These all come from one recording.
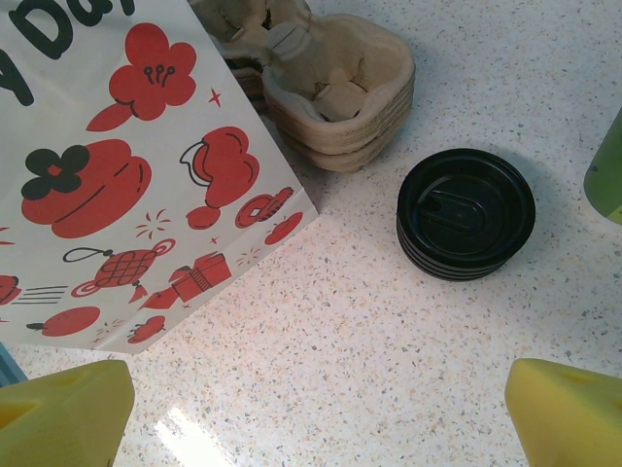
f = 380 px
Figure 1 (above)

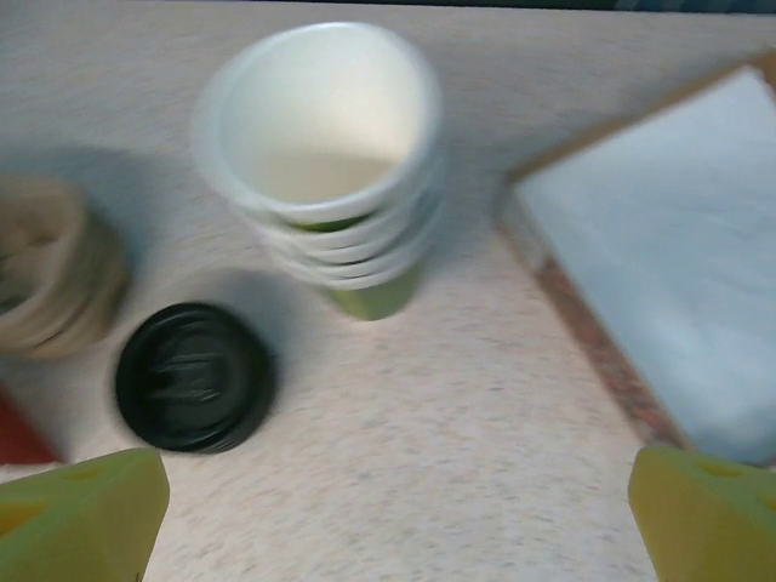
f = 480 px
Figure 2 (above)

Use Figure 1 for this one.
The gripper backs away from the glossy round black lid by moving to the left.
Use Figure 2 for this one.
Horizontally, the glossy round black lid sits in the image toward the left.
